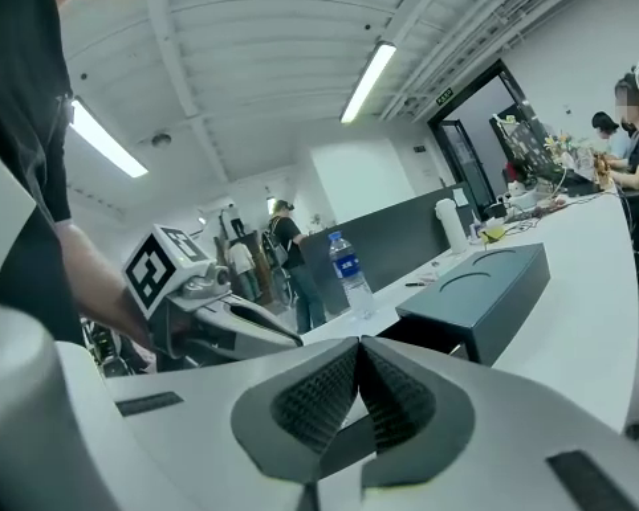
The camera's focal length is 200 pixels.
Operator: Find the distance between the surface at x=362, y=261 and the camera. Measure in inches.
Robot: 23.4
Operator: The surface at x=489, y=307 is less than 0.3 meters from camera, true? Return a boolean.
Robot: true
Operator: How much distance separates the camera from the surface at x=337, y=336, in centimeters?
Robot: 46.5
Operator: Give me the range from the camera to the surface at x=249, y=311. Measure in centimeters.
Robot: 24.0
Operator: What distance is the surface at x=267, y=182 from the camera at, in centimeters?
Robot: 365.7
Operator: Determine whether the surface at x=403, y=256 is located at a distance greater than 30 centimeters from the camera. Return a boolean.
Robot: true
